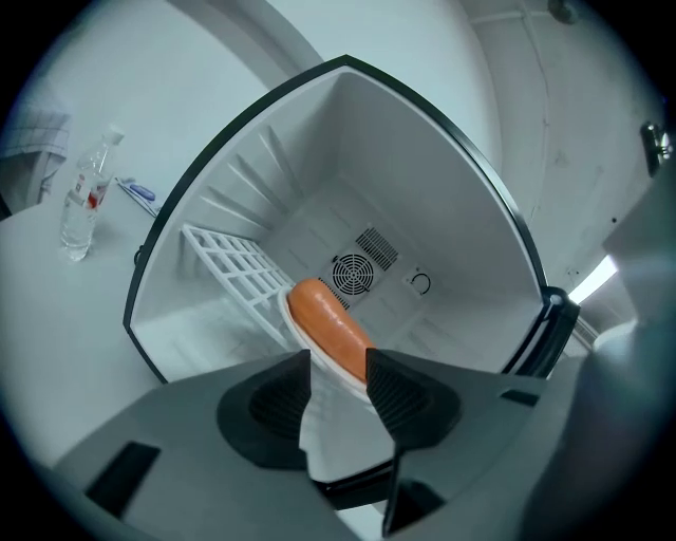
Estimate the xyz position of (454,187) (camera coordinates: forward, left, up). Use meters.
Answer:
(0.142, -0.128, 0.093)

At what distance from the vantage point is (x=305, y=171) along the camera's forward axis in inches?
9.01

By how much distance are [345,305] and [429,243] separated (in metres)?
0.21

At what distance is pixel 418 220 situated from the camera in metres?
0.24

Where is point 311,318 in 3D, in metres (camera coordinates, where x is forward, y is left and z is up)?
(0.149, 0.027, -0.046)

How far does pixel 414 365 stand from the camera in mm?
61

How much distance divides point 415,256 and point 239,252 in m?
0.32

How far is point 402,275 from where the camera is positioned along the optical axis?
1.066 feet

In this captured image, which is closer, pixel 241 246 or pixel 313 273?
pixel 241 246

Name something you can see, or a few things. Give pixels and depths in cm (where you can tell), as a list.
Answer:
- shelf [238, 263]
- plate [286, 315]: 13.9 cm

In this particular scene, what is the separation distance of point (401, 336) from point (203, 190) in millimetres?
399

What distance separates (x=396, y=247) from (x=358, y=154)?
193 mm

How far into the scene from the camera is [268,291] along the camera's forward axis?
0.562ft

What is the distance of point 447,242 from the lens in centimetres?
22.3

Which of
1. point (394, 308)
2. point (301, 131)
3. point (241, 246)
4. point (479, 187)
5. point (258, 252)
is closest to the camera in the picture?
point (479, 187)

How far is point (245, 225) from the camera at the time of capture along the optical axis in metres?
0.21

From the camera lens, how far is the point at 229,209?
163 mm

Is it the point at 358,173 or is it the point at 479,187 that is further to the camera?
the point at 358,173
